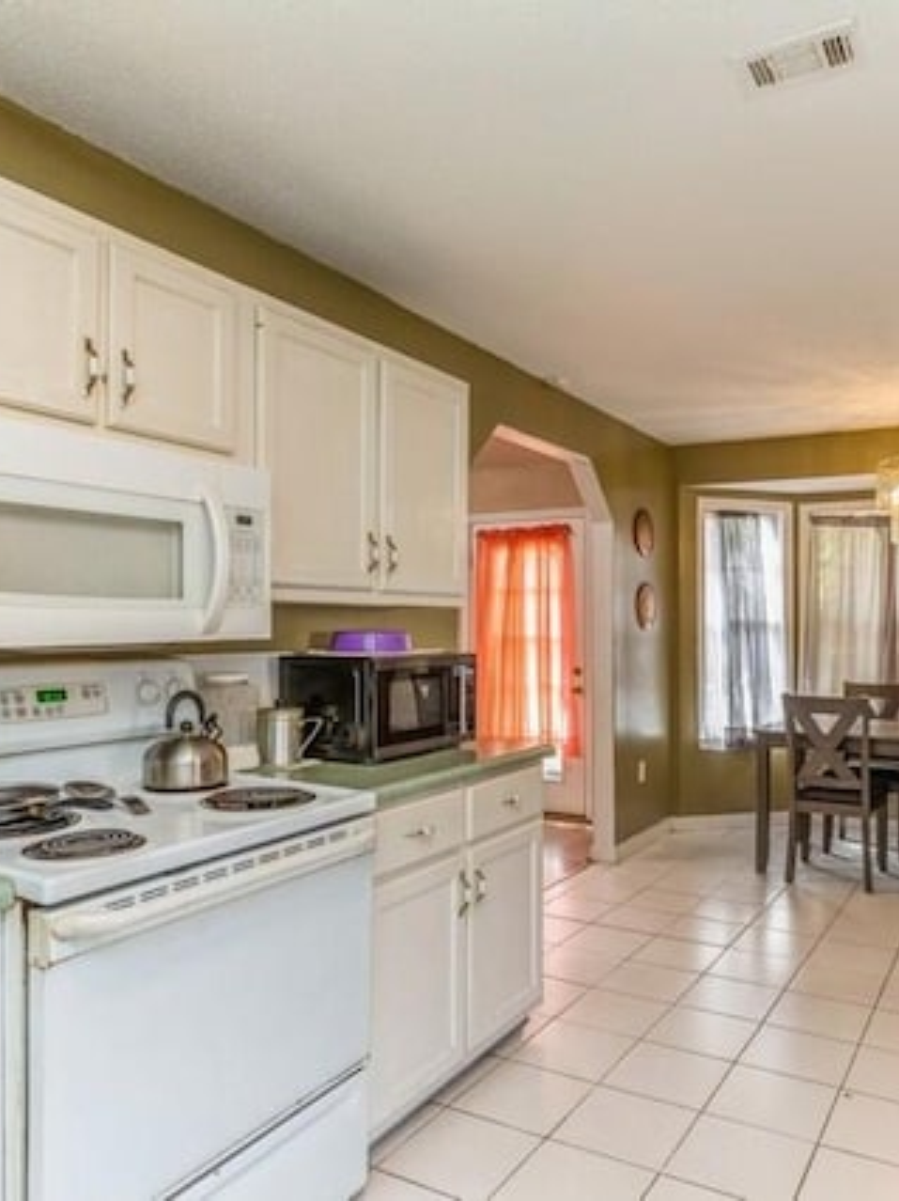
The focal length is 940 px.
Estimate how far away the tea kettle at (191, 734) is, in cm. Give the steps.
Edges: (186, 688), (186, 793)
True span ≈ 24.0 cm
Span in the image = 793 - 688 = 105 px
Distance = focal length * true span / span in the image = 940 * 24.0 / 105 = 214.9 cm
